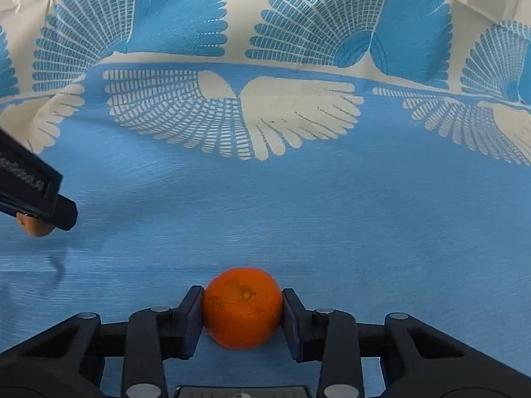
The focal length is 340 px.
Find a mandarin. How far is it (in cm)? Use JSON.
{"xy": [242, 301], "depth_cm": 12.2}
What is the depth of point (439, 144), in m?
0.270
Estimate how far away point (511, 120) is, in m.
0.307
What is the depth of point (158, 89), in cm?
32.1
